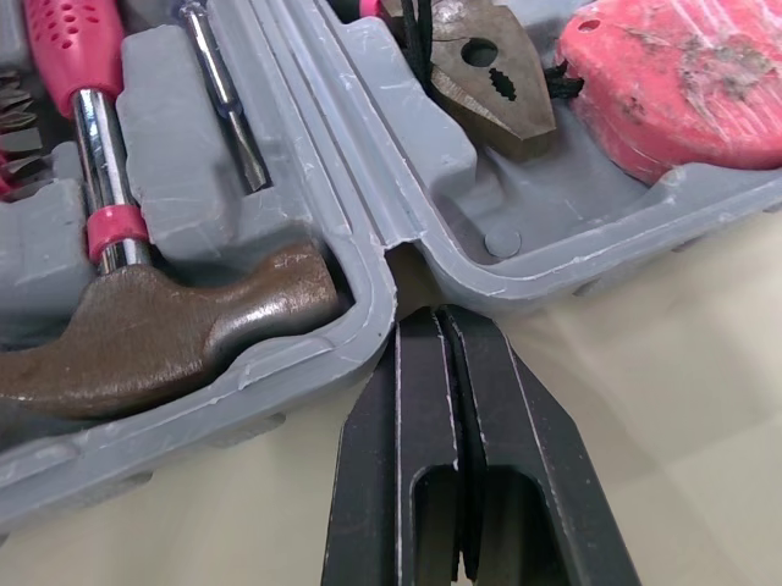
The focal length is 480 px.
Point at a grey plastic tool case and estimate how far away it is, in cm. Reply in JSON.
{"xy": [373, 170], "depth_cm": 9.7}
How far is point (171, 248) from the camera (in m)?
0.096
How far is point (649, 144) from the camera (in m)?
0.101
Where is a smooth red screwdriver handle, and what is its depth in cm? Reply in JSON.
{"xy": [77, 36], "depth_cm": 11.9}
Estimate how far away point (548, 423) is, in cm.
6.3
